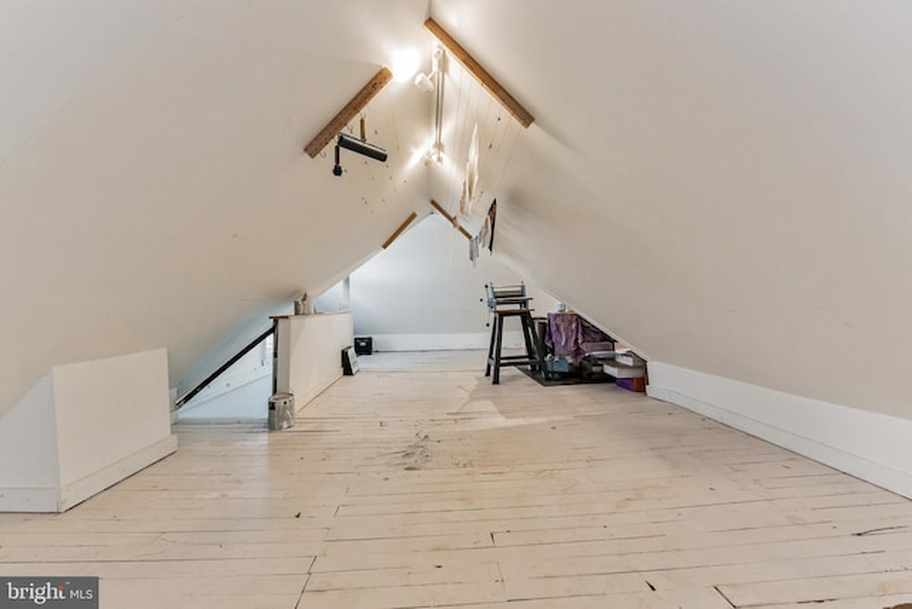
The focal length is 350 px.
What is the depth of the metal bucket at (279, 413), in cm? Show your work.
Endpoints: (281, 393), (281, 429)
True span ≈ 28.2 cm
Apparent span = 429 - 393 = 36 px
Distance from the camera = focal length × true span / apparent span = 350 × 28.2 / 36 = 274.2 cm
